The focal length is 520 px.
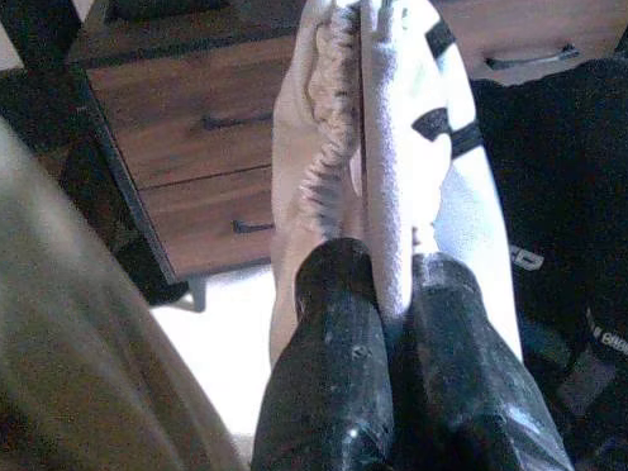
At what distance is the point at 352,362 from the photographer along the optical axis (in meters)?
0.062

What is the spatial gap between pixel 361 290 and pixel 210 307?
3.556ft

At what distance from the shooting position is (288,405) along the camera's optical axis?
0.201 ft

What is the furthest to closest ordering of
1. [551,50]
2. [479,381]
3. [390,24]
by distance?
[551,50], [390,24], [479,381]

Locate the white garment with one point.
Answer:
(401,158)

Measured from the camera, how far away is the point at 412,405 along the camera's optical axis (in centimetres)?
6.6

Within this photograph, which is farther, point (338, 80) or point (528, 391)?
point (338, 80)

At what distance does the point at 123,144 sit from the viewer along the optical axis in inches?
30.35

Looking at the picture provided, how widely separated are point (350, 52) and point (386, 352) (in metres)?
0.059

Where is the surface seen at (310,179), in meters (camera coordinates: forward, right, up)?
(0.108, -0.001, 0.012)

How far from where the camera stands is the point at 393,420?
2.44 inches

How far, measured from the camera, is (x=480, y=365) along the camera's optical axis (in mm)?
62

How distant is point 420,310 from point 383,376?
0.012 m

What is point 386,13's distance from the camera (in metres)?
0.085

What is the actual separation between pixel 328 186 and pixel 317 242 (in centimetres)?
1.2

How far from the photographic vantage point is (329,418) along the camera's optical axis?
57 mm

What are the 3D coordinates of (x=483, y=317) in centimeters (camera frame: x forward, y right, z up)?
(7.0, 2.3, -1.1)

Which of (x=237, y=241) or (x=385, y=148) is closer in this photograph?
(x=385, y=148)
